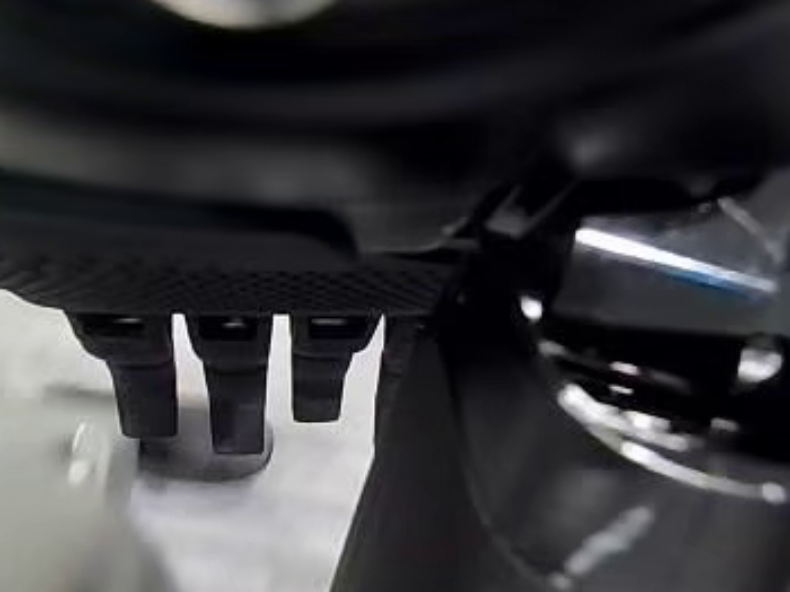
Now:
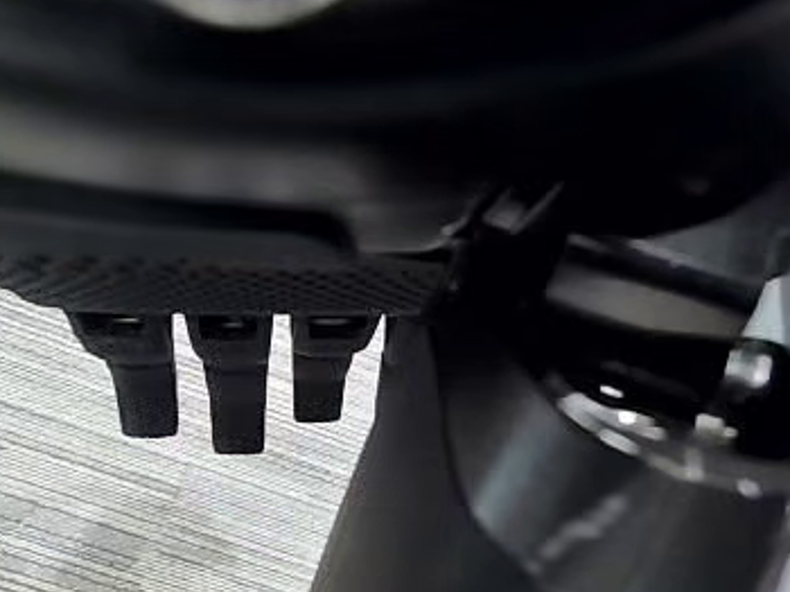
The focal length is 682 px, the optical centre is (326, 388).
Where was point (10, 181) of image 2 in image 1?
on the gripper
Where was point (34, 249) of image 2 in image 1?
on the gripper
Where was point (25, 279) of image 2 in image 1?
on the gripper
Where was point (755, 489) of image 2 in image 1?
on the gripper
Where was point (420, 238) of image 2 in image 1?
on the gripper
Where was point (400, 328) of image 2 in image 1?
on the gripper
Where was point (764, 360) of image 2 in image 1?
on the gripper
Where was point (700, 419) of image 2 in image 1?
on the gripper
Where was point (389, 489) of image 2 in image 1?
on the gripper
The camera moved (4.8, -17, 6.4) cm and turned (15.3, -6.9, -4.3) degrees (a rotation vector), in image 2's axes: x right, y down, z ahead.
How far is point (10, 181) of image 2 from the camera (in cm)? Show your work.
Match in image 1: it moves with the camera, so can't triangulate
Depth by eye ~ 5.5 cm
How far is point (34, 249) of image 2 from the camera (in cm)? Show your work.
Match in image 1: it moves with the camera, so can't triangulate
Depth by eye ~ 6.6 cm
